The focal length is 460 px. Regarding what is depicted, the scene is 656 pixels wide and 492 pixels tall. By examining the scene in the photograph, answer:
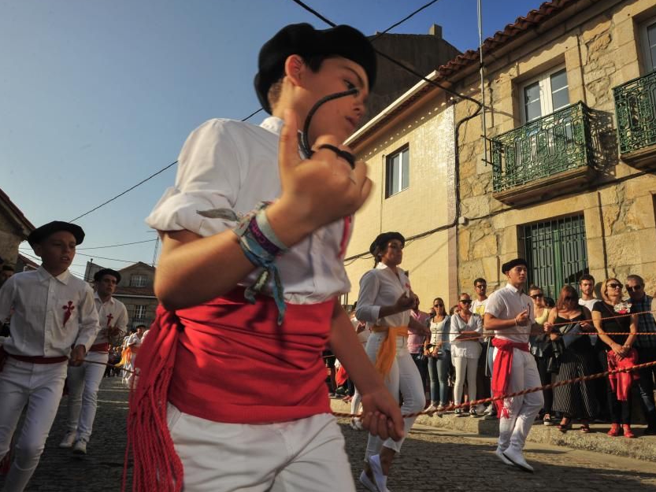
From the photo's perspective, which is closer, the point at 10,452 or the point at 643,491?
the point at 643,491

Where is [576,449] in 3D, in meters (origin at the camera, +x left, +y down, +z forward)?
(-3.38, 2.77, 6.13)

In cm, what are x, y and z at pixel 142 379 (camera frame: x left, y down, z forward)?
(46, 34, 117)

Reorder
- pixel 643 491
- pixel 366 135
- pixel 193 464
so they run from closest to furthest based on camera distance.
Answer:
pixel 193 464 → pixel 643 491 → pixel 366 135

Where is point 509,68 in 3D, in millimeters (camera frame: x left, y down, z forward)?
(-4639, -4533, 11669)

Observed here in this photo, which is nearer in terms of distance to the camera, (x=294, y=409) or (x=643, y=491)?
(x=294, y=409)

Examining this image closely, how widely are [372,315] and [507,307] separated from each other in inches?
75.7

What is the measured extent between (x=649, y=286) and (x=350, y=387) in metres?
6.26

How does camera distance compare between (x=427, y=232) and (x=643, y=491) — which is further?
(x=427, y=232)

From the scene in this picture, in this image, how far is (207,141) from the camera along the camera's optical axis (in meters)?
1.13

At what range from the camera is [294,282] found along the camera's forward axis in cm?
116

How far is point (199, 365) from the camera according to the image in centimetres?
110

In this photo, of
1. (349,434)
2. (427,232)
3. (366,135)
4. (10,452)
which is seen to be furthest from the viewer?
(366,135)

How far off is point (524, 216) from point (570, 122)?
225 centimetres

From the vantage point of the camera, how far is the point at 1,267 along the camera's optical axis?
788 centimetres

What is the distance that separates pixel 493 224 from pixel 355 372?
10618 millimetres

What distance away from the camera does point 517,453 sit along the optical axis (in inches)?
192

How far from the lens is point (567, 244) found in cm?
992

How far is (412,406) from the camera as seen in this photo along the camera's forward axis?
14.9ft

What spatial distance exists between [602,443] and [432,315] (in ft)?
13.9

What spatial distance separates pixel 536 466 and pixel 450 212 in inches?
325

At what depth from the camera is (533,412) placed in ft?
16.2

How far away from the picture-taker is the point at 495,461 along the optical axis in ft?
17.2
